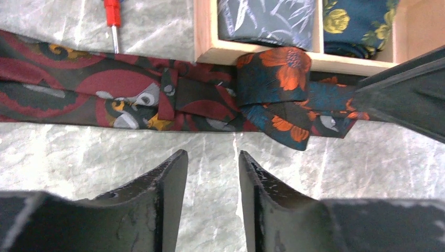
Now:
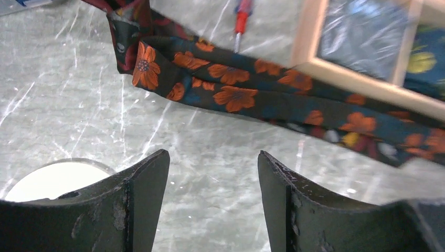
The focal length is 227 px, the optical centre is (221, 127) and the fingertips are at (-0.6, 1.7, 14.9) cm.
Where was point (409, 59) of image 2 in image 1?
[322, 20]
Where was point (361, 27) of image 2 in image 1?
out of view
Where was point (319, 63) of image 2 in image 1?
[227, 46]
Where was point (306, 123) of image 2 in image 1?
[234, 117]
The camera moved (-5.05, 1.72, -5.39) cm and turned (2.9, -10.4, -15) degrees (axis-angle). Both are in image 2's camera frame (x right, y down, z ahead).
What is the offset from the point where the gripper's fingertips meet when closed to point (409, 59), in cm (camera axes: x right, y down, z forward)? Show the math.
Match in image 1: (322, 20)
Lens distortion: small
Without the rotation = (322, 20) rotated by (-2.9, 10.4, 15) degrees = (400, 60)
Disparity in x = 400 - 409 = -9 px, too small to triangulate
Depth: about 25.6 cm
Right of the camera: about 21.4 cm
Down from the camera: about -7.8 cm
From the fingertips = (right, down, depth) - fingertips = (21.4, -7.8, 25.6) - (-0.6, 1.7, 14.9) = (22.0, -9.5, 10.7) cm
Between the fingers? no
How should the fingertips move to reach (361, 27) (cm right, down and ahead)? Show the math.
Match in image 1: out of view, so can't triangulate
Depth: about 22.4 cm
Right of the camera: about 13.9 cm
Down from the camera: about -10.0 cm
From the fingertips = (right, down, depth) - fingertips = (13.9, -10.0, 22.4) - (-0.6, 1.7, 14.9) = (14.5, -11.7, 7.5) cm
Between the fingers? no
